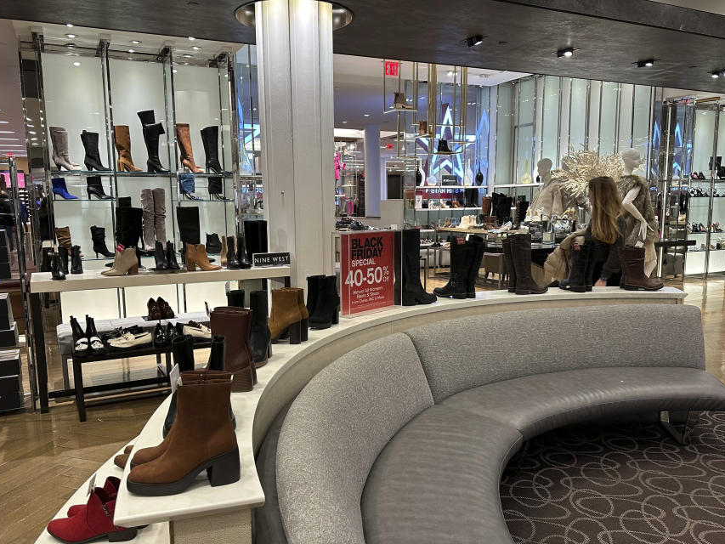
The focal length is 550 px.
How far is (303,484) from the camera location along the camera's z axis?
135 centimetres

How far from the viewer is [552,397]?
2.87m

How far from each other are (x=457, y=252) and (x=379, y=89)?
8780 millimetres

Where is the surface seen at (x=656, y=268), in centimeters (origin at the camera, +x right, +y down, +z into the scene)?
(547, -7, 1019)

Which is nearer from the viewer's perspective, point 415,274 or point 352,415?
point 352,415

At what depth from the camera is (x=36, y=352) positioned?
3677 millimetres

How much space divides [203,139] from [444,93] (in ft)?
29.0

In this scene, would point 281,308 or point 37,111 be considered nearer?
point 281,308

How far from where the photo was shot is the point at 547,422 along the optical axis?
8.87ft

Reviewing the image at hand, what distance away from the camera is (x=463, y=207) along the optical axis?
12.7 meters

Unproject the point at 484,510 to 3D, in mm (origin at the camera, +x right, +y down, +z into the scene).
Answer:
(402, 783, 1798)

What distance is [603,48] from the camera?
5.42 meters

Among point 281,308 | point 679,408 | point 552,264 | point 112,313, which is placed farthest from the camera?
point 112,313

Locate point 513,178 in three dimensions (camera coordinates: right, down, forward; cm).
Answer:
(357, -222, 1292)

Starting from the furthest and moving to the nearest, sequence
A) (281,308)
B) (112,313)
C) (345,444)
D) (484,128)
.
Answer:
(484,128) → (112,313) → (281,308) → (345,444)

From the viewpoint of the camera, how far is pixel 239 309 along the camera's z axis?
1790 mm

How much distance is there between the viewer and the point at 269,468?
1565 mm

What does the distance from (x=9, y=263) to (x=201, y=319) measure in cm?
138

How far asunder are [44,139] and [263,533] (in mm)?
4974

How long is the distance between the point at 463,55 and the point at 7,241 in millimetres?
4468

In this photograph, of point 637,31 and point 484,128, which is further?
point 484,128

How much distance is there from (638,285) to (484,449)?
225 cm

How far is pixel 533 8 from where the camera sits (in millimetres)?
4236
